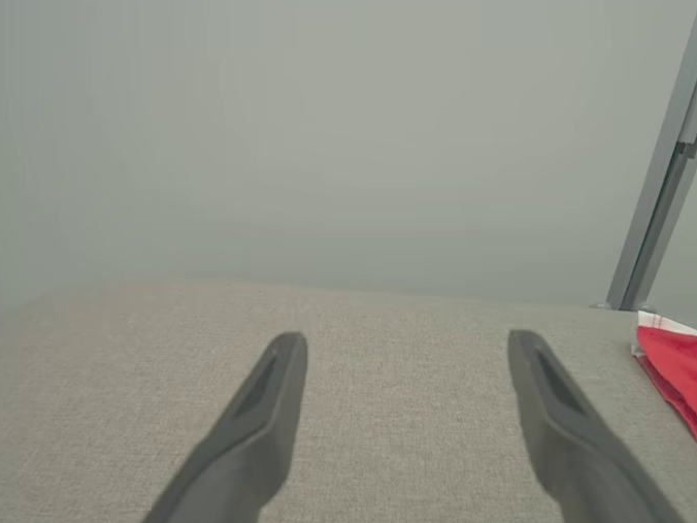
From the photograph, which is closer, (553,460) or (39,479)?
(553,460)

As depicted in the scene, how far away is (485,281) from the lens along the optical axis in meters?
0.726

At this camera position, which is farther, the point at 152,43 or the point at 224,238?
the point at 224,238

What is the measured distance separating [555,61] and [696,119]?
216mm

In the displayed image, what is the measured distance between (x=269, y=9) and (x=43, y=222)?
1.337 feet

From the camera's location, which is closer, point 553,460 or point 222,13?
point 553,460

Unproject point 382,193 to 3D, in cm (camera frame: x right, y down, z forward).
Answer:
(4.7, -9.1, 68.9)

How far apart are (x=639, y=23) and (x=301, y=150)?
44.1 cm

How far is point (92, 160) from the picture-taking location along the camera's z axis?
69.1 centimetres

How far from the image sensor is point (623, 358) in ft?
1.153

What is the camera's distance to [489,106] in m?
0.638

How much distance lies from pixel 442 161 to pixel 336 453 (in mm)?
487

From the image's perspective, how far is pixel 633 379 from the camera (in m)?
0.323

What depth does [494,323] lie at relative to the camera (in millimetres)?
402

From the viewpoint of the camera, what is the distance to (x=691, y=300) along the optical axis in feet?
2.382

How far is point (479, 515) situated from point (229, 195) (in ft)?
1.846

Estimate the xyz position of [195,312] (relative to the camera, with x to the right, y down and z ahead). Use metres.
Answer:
(-0.117, 0.040, 0.410)

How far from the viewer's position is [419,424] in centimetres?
27.8

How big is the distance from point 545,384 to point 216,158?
65.0 cm

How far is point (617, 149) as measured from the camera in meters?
0.648

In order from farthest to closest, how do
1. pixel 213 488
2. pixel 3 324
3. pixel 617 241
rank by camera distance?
pixel 617 241 > pixel 3 324 > pixel 213 488

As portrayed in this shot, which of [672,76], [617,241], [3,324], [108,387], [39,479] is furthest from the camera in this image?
[617,241]

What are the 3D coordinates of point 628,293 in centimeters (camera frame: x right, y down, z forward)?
(43.4, 4.7, 73.7)
